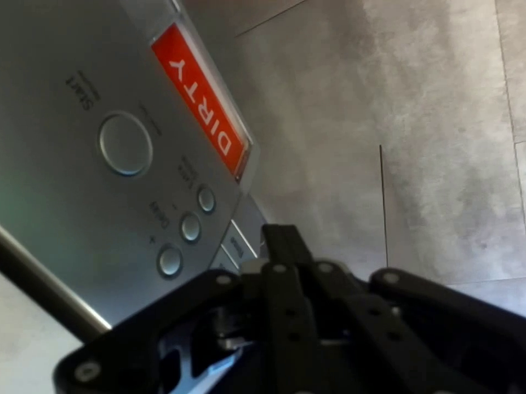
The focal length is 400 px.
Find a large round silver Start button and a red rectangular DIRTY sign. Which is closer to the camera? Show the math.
Large round silver Start button: pixel (125, 144), depth ≈ 13.5 cm
Red rectangular DIRTY sign: pixel (200, 100), depth ≈ 19.2 cm
Compare the depths: 13.5 < 19.2
Answer: large round silver Start button
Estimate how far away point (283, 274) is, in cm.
12.4
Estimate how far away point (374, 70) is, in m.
0.771
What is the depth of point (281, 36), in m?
0.744
